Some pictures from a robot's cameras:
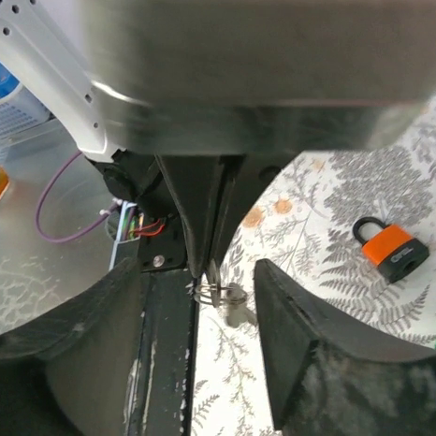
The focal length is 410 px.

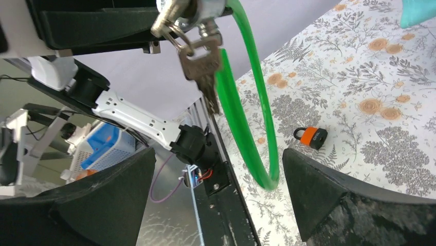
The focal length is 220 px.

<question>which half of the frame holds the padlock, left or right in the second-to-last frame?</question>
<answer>right</answer>
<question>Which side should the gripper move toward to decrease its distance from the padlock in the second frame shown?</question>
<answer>right</answer>
